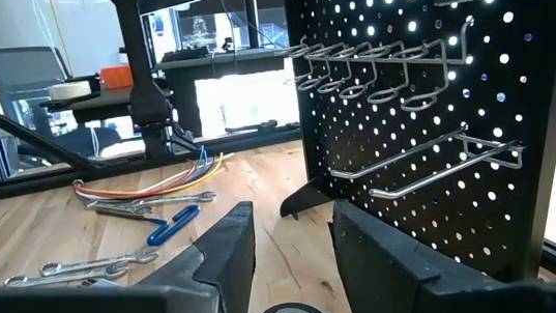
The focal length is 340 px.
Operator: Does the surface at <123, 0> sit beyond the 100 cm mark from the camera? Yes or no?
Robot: No
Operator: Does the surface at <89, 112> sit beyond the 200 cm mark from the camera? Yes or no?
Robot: No
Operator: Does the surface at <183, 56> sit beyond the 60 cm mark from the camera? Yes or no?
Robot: Yes
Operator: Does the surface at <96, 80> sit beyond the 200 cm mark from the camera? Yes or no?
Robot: No
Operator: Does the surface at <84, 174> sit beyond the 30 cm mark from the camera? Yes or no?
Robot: Yes
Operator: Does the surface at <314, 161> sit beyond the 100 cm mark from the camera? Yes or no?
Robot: No
